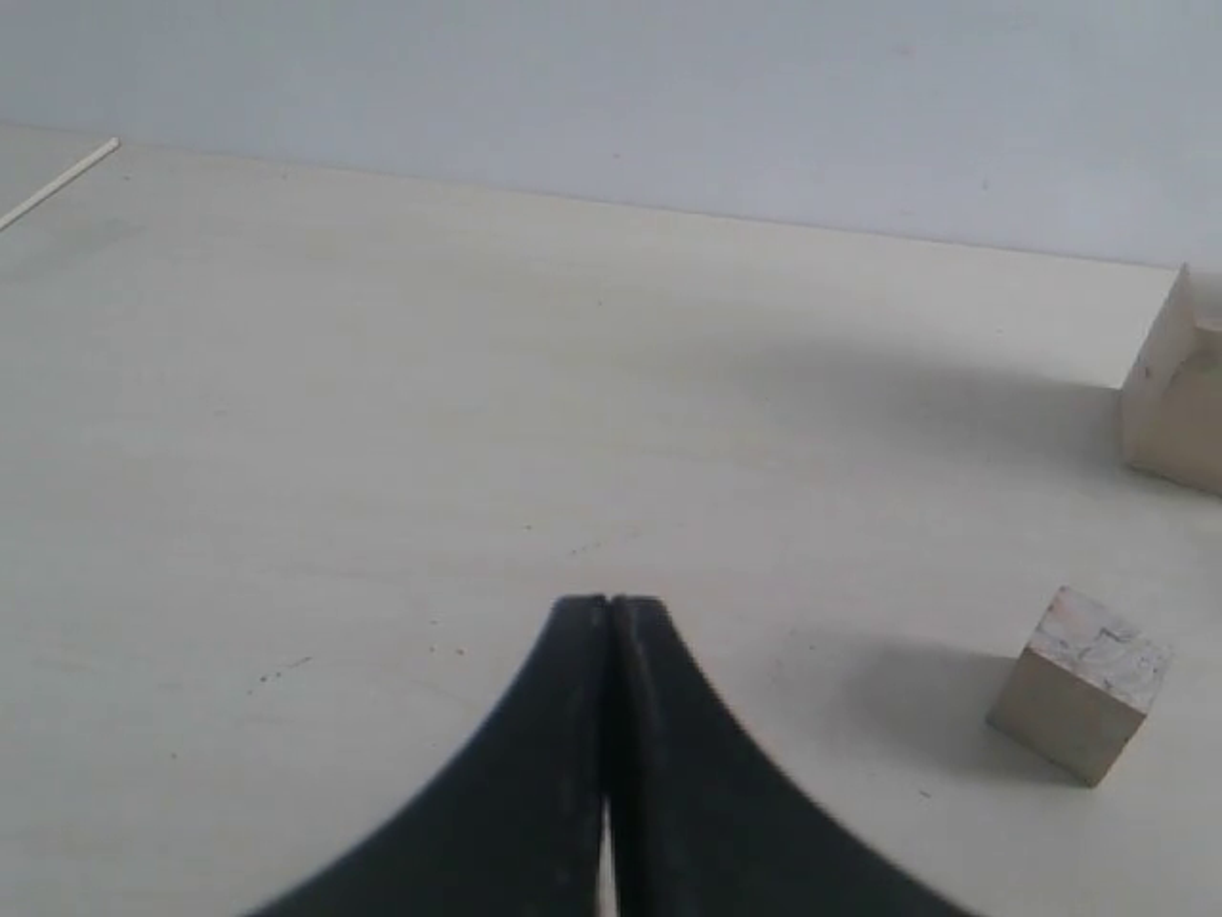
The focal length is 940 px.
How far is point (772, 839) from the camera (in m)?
0.068
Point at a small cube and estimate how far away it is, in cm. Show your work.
Pixel: (1083, 681)
Edge pixels: (1040, 753), (1123, 620)
Apparent span = sqrt((1123 - 1040)^2 + (753 - 620)^2) = 157 px
Physical span: about 5.2 cm
Distance = focal length * physical span / apparent span = 940 * 5.2 / 157 = 31.1 cm
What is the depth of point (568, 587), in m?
0.359
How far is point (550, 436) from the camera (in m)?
0.435
